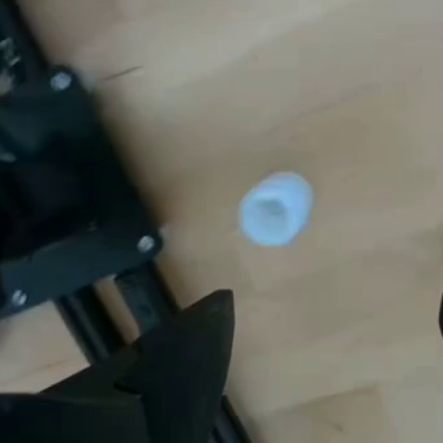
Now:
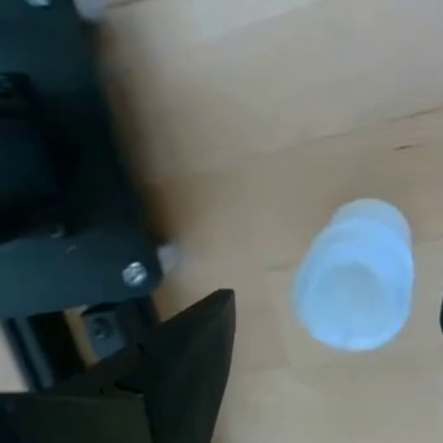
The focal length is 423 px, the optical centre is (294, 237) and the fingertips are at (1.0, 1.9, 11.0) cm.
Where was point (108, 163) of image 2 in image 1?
[118, 177]
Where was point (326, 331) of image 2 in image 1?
[270, 238]
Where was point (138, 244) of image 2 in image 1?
[145, 227]
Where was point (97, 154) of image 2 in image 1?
[110, 172]
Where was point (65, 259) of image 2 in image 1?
[98, 243]
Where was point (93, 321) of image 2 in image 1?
[122, 282]
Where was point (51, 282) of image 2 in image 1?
[89, 262]
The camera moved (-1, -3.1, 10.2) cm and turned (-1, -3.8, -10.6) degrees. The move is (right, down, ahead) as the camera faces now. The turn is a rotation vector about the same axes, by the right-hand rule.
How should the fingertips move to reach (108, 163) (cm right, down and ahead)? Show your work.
In image 1: (118, 177)
Lens distortion: small
With the camera's turn undone = (118, 177) rotated by (1, 3.8, 10.6) degrees = (164, 143)
Shift in x = 164 - 108 = 56 px
Pixels from centre = 164 - 294 = -130 px
Depth = (focal length × move right - pixels from centre × move ahead) / shift = (423 × (-1) - (-130) × 10.2) / 56 = (-423 - (-1326)) / 56 = 903 / 56 = 16.1 cm
Right of the camera = (x - centre x) × depth / focal length = (108 - 294) × 16.1 / 423 = -7.1 cm
Down from the camera = (y - centre y) × depth / focal length = (163 - 237) × 16.1 / 423 = -2.8 cm
Offset = (right, down, depth) - fingertips = (-7.1, -2.8, 16.1) - (1.0, 1.9, 11.0) = (-8.1, -4.7, 5.1) cm
If I closed now, would that point be between the fingertips? no
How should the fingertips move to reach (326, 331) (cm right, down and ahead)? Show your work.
In image 1: (270, 238)
Lens distortion: small
With the camera's turn undone = (270, 238) rotated by (1, 3.8, 10.6) degrees = (299, 229)
Shift in y = 229 - 331 = -102 px
Pixels from centre = 229 - 237 = -8 px
Depth = (focal length × move down - pixels from centre × move ahead) / shift = (423 × (-3.1) - (-8) × 10.2) / (-102) = (-1311.3 - (-81.6)) / (-102) = -1229.7 / (-102) = 12.1 cm
Right of the camera = (x - centre x) × depth / focal length = (326 - 294) × 12.1 / 423 = 0.9 cm
Down from the camera = (y - centre y) × depth / focal length = (331 - 237) × 12.1 / 423 = 2.7 cm
Offset = (right, down, depth) - fingertips = (0.9, 2.7, 12.1) - (1.0, 1.9, 11.0) = (-0.1, 0.8, 1.1) cm
If I closed now, would that point be between the fingertips? maybe
